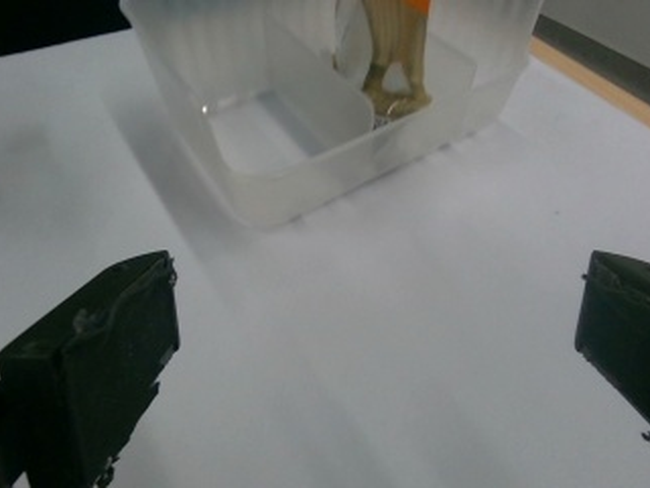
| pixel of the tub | (315, 131) |
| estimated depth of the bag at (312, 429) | Not in the image |
